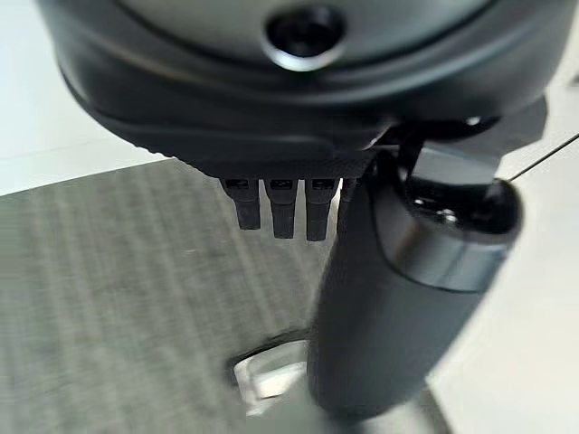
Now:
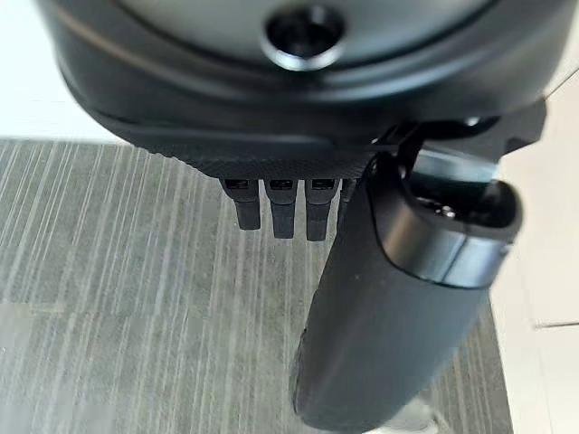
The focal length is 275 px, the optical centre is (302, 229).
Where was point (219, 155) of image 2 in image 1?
on the gripper
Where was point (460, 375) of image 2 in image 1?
hidden
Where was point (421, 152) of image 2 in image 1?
on the gripper
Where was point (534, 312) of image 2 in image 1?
hidden
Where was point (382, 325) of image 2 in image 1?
on the gripper
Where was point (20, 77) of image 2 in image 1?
out of view
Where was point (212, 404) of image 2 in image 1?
out of view
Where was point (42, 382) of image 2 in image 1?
out of view
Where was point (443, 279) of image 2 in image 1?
on the gripper
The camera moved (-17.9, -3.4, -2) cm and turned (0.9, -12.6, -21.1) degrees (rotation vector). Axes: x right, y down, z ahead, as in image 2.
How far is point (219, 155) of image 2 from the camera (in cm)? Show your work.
In image 1: it moves with the camera, so can't triangulate
Estimated depth ≈ 7.2 cm
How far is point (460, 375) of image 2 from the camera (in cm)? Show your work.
In image 1: hidden, so can't triangulate
Estimated depth ≈ 54.9 cm
